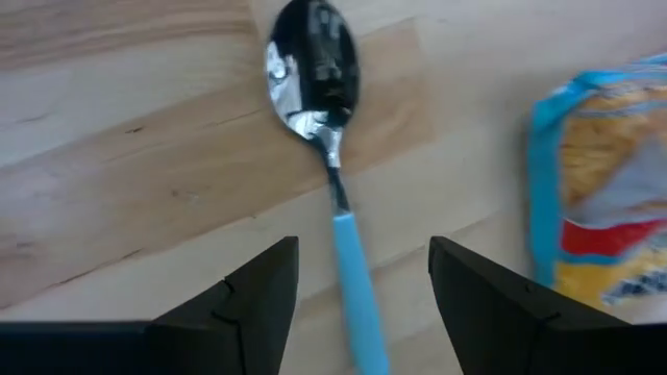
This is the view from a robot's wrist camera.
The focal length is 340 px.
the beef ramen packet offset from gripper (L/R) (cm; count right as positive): 7.3
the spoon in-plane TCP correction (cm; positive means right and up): [-1.7, 5.6]
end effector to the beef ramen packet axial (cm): 1.0
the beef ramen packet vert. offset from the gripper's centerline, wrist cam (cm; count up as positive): 3.8
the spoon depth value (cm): 9.8
